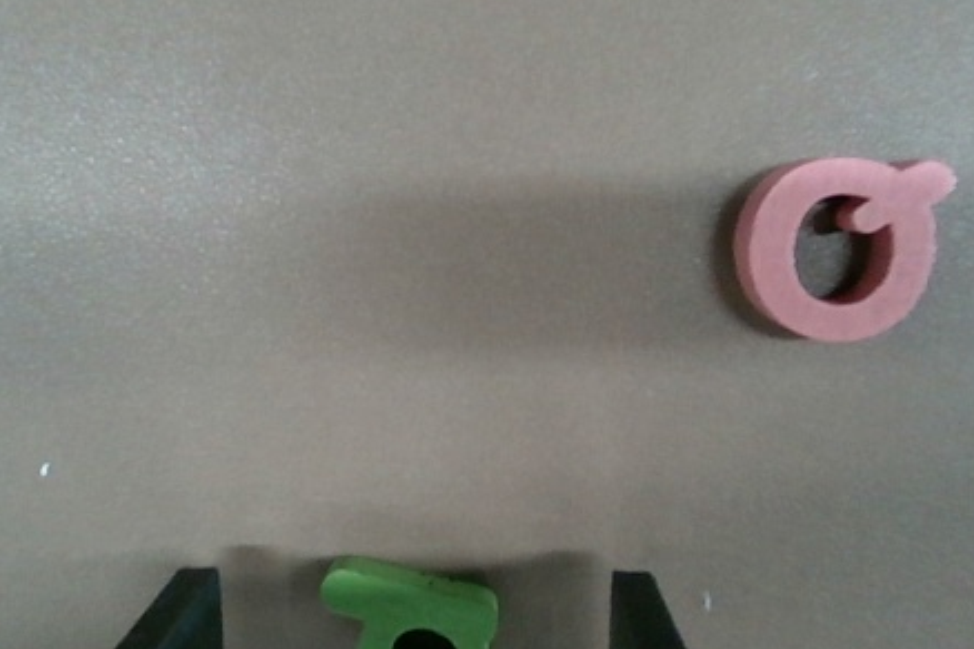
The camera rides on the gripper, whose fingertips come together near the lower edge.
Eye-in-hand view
[request] What's the sideways correction so the jaws line up with the pink letter seen at (839, 250) (centimeters)?
[reply] 7.8 centimeters right
[request] Is moving up or moving down in the wrist cam view what aims the gripper at the pink letter seen at (839, 250)?
[reply] Up
